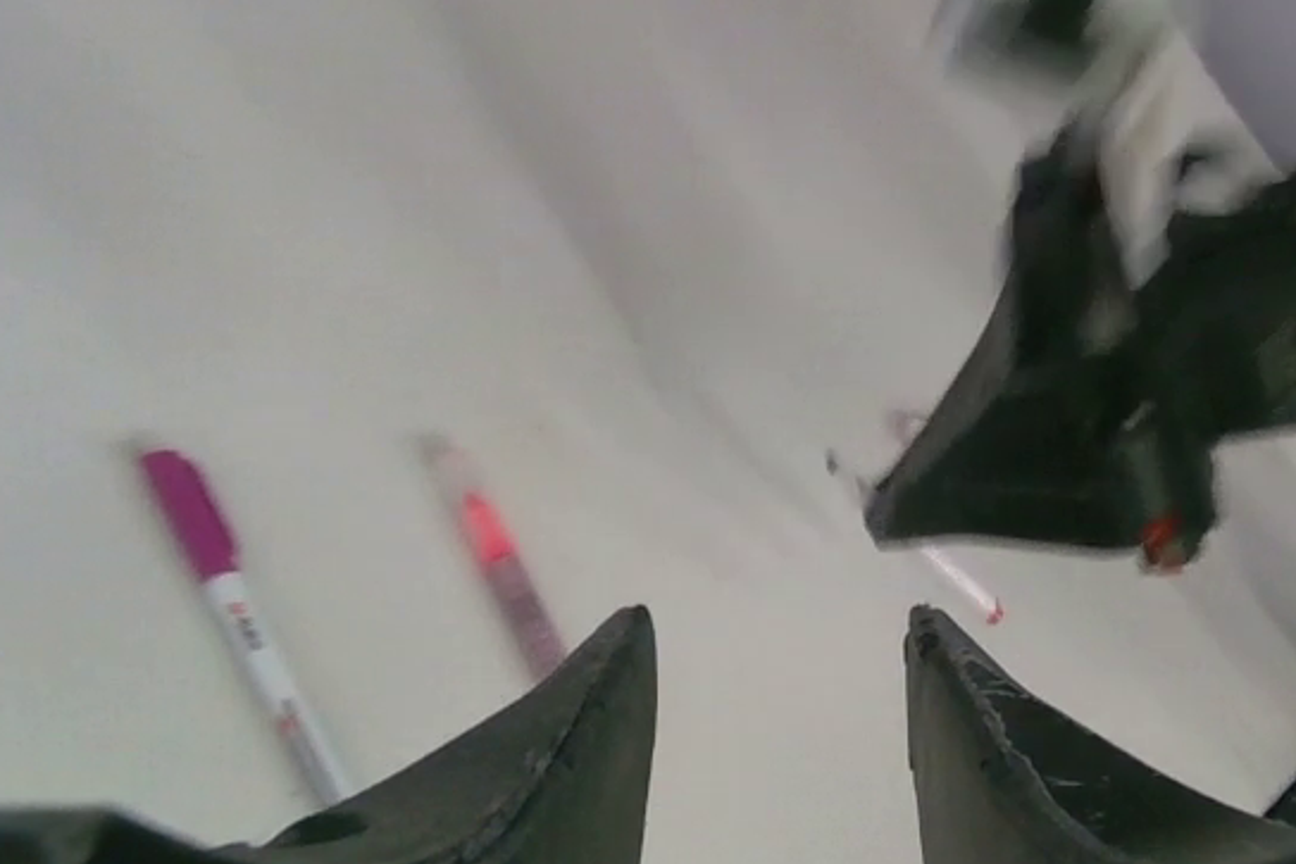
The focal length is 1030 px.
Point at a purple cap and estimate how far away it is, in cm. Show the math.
Pixel: (179, 486)
Opposite edges: (158, 449), (222, 571)
Size in the image = √((222 − 158)² + (571 − 449)²) = 138 px
True size ≈ 4.1 cm
Depth = focal length × true size / size in the image = 1030 × 4.1 / 138 = 30.6 cm
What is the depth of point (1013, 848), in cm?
7.2
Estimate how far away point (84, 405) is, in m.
0.293
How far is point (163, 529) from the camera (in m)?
0.290
